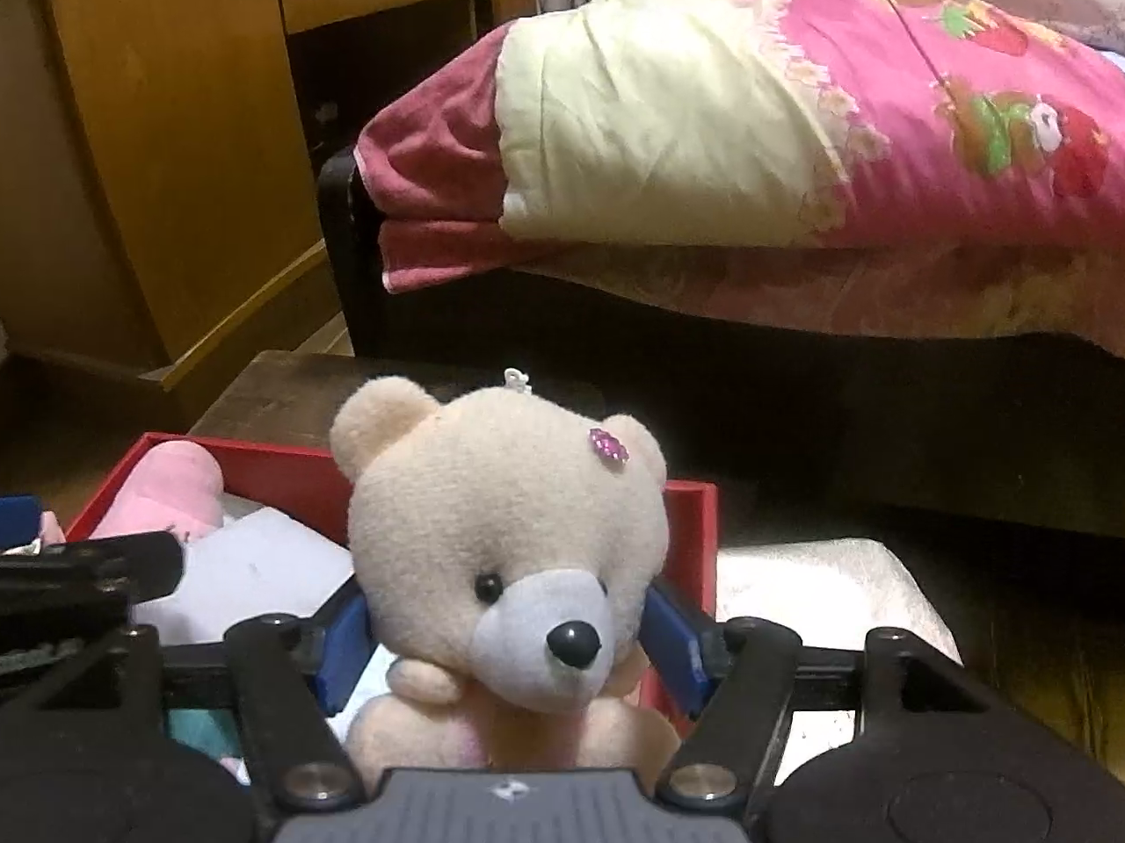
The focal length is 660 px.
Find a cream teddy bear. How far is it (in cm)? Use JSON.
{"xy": [505, 524], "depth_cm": 11.9}
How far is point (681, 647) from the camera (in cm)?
10.1
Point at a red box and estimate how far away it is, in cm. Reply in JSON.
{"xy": [301, 481], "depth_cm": 28.9}
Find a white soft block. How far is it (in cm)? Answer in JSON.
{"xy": [828, 592], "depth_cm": 27.5}
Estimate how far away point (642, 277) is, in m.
0.36
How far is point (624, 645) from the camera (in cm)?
12.2
